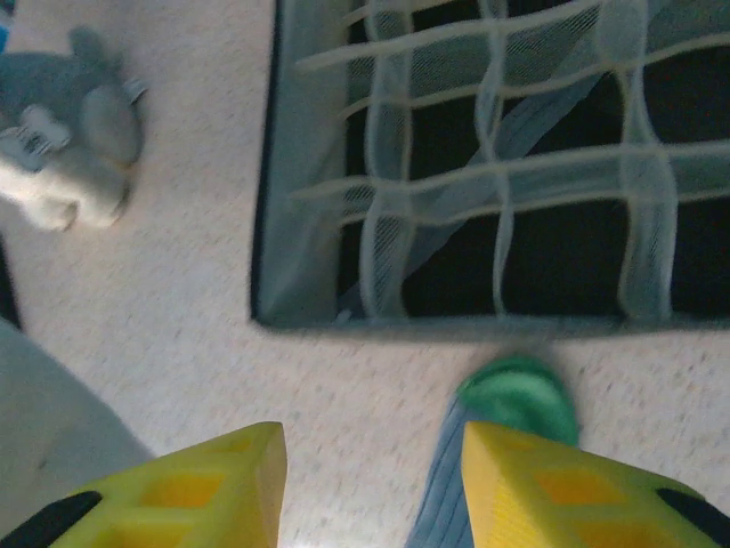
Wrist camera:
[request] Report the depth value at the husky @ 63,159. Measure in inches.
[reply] 14.8 inches.
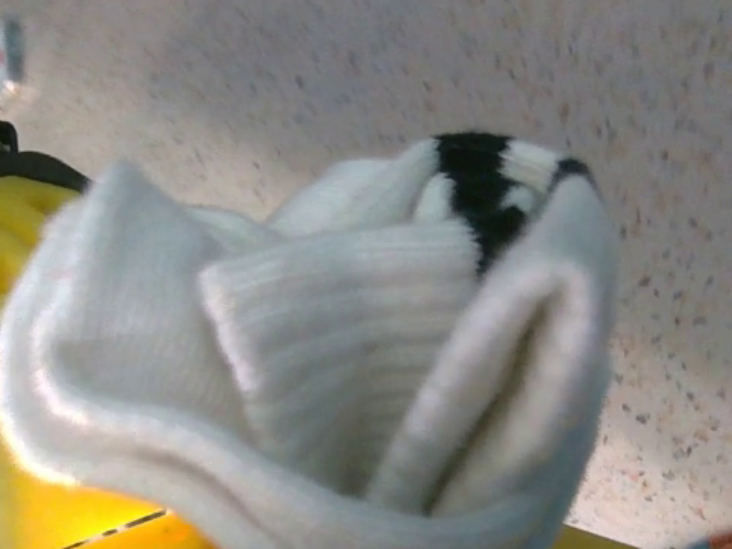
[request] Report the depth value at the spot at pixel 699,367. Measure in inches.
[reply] 6.3 inches.
